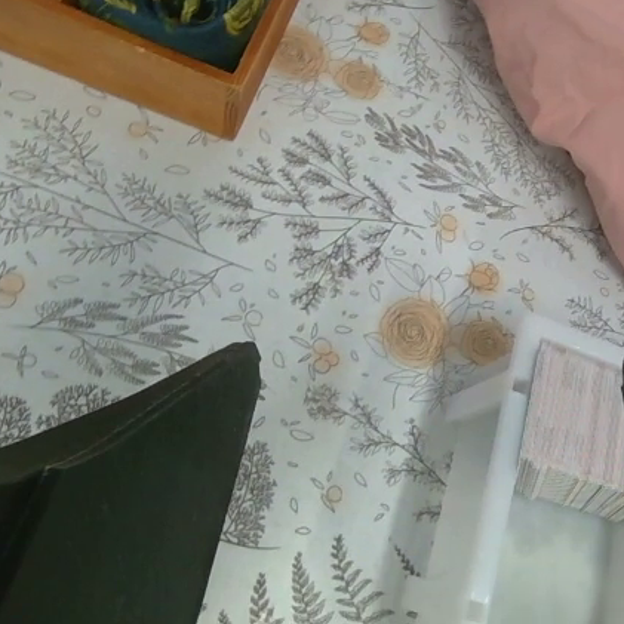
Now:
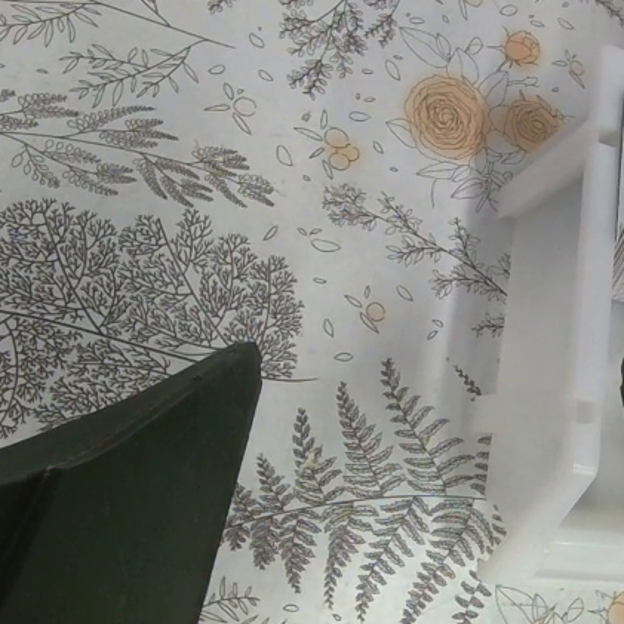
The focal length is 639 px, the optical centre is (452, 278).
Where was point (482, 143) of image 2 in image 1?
[441, 355]
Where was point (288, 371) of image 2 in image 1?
[256, 539]
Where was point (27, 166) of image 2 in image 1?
[81, 358]
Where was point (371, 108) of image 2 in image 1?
[353, 323]
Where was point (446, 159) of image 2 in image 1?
[409, 368]
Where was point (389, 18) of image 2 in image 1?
[377, 250]
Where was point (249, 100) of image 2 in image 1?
[258, 312]
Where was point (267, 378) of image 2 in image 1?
[238, 542]
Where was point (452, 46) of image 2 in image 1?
[426, 274]
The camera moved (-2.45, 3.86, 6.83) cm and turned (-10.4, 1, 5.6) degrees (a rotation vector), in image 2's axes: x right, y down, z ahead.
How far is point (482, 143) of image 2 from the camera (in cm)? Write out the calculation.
Same point in image 1: (441, 355)
Lens distortion: small
Without the rotation = (441, 355) rotated by (10.4, -1, -5.6) degrees = (432, 240)
Shift in y = 240 - 143 = 97 px
Pixels from centre = 240 - 278 = -38 px
Depth = (focal length * move down - pixels from centre * move ahead) / shift = (639 * 3.86 - (-38) * 6.83) / 97 = (2466.54 - (-259.54)) / 97 = 2726.08 / 97 = 28.1 cm
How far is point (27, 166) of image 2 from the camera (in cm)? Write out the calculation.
Same point in image 1: (81, 358)
Lens distortion: small
Without the rotation = (81, 358) rotated by (10.4, -1, -5.6) degrees = (74, 278)
Shift in y = 278 - 166 = 112 px
Pixels from centre = 278 - 278 = 0 px
Depth = (focal length * move down - pixels from centre * move ahead) / shift = (639 * 3.86 - 0 * 6.83) / 112 = (2466.54 - 0) / 112 = 2466.54 / 112 = 22.0 cm
